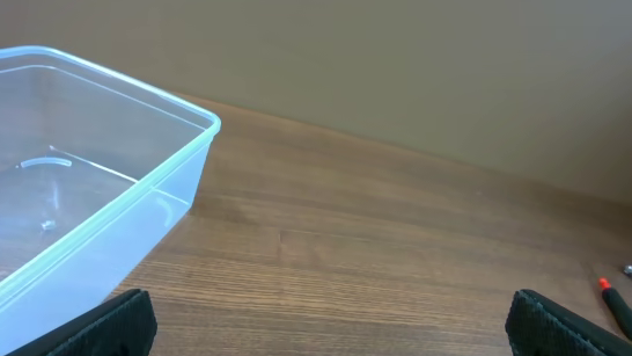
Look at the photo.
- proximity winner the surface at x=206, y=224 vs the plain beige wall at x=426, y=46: The surface at x=206, y=224.
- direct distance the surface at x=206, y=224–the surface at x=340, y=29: 0.351 m.
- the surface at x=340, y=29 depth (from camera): 0.549 m.
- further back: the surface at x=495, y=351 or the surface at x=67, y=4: The surface at x=67, y=4.
